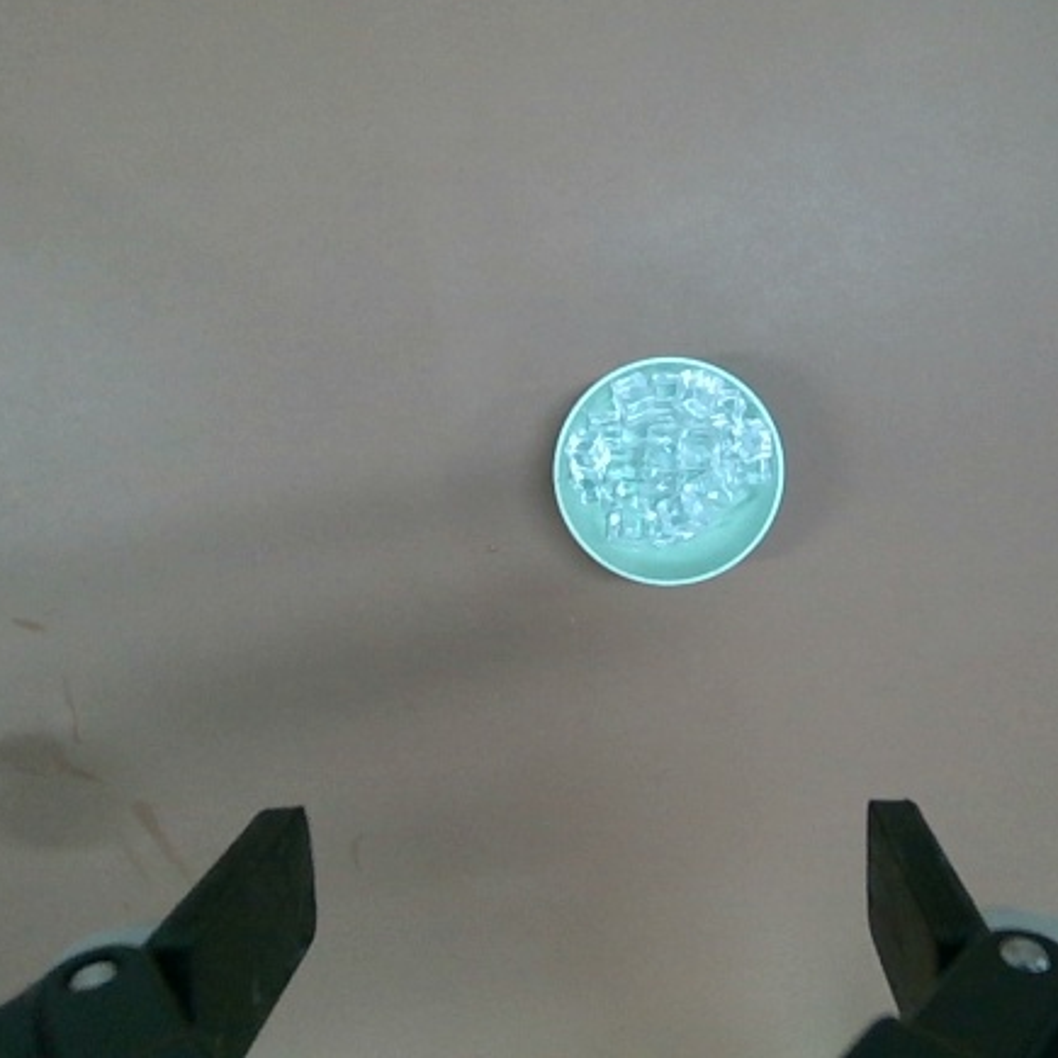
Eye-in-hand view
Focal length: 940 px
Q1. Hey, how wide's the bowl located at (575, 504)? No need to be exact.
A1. It's about 13 cm across.

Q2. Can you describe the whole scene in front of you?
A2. I'm looking down at a plain greyish-brown surface with a few marks and stains at the left. A round, pale green bowl holding clear, shiny pieces sits on it, a little right of the centre. My two dark gripper fingers show at the bottom corners.

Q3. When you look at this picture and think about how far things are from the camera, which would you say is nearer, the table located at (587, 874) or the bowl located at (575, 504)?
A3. The bowl, it seems.

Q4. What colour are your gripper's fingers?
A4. My gripper's fingers are black.

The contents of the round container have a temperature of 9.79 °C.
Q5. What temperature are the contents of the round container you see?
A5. 9.79 °C

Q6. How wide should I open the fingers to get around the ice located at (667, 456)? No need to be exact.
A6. 11 cm wide.

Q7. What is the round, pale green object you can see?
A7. It is a small bowl holding a pile of clear, shiny pieces.

